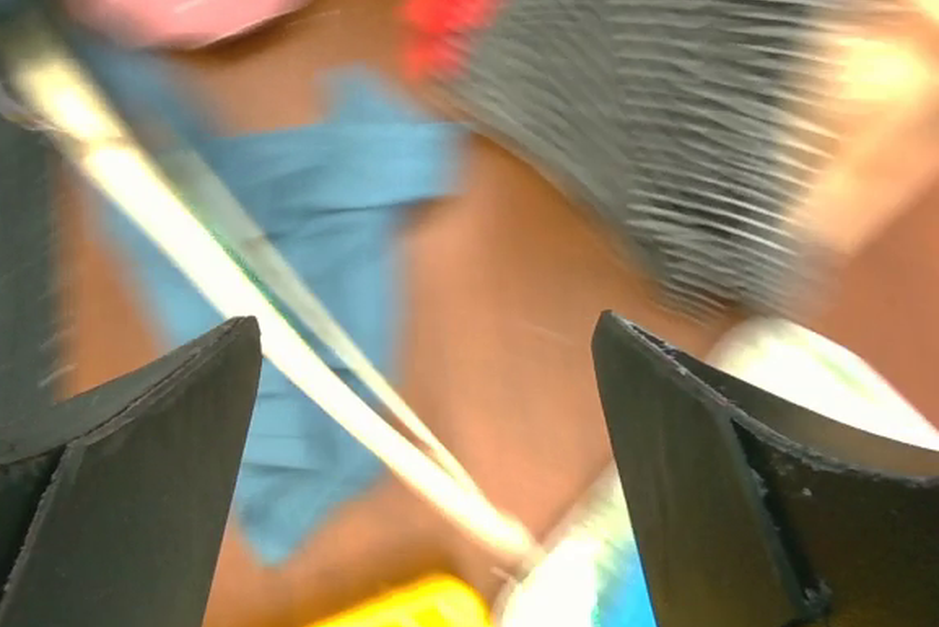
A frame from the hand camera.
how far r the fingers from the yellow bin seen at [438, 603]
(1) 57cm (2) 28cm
2
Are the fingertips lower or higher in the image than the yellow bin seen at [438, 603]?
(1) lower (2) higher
2
